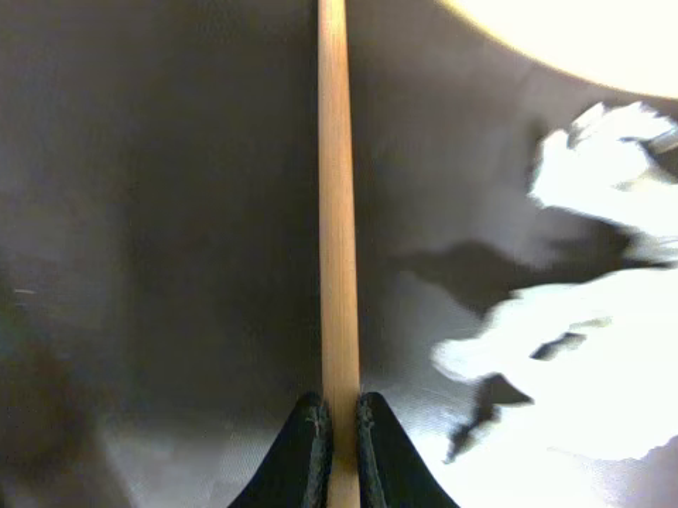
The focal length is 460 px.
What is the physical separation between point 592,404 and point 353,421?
0.06 metres

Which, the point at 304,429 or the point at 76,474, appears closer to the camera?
the point at 304,429

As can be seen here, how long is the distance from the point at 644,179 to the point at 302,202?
0.254 feet

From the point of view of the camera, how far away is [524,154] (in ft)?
0.34

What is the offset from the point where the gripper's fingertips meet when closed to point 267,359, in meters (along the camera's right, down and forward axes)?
(-0.015, -0.009, 0.014)

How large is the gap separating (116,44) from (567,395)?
0.13 meters

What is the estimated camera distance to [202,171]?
10.5cm

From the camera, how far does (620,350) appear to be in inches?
4.00

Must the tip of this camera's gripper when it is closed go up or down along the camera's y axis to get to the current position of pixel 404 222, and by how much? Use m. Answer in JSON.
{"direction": "up", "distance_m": 0.041}

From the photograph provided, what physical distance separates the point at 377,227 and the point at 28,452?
0.331ft

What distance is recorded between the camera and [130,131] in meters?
0.10

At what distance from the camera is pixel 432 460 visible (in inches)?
4.39

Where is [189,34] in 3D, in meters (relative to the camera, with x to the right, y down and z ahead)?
(-0.034, -0.049, 0.102)

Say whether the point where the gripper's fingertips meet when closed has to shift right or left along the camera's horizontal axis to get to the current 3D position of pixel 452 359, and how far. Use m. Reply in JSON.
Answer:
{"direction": "right", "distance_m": 0.029}

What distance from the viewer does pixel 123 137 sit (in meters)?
0.10

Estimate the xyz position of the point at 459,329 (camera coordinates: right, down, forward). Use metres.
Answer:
(0.029, 0.018, 0.109)

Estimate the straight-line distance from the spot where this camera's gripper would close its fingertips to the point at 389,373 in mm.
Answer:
21

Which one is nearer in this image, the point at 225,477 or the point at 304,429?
the point at 304,429

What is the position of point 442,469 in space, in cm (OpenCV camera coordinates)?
(2.5, 5.3, 11.2)

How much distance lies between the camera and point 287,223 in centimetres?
10.6

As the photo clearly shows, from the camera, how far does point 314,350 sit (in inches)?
4.30

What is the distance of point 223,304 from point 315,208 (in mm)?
31

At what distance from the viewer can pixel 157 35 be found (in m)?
0.10

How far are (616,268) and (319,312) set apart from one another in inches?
2.75
